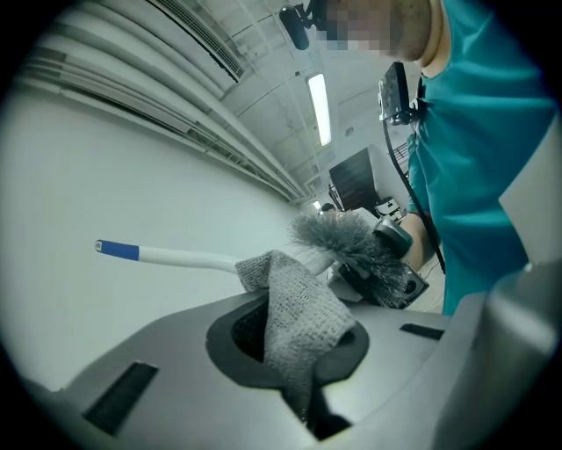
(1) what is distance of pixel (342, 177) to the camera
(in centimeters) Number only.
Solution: 339.9
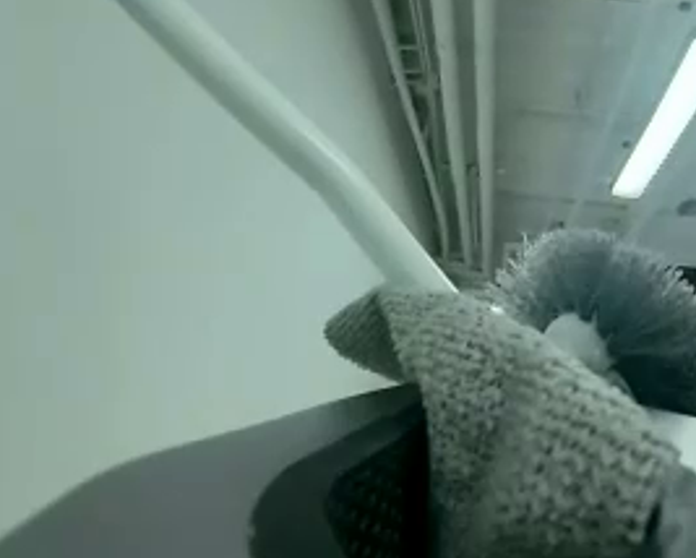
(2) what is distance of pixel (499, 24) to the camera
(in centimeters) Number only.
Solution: 149.4
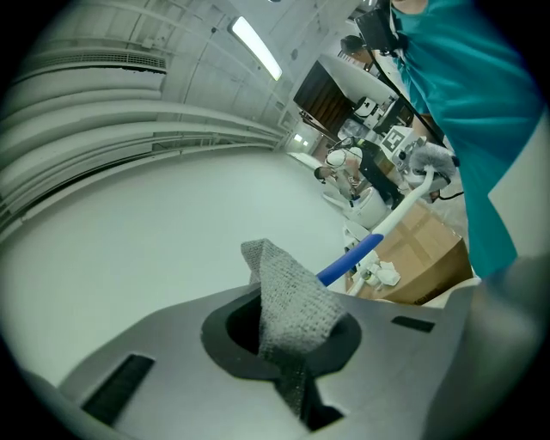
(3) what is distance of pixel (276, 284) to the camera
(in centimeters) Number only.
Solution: 7.6
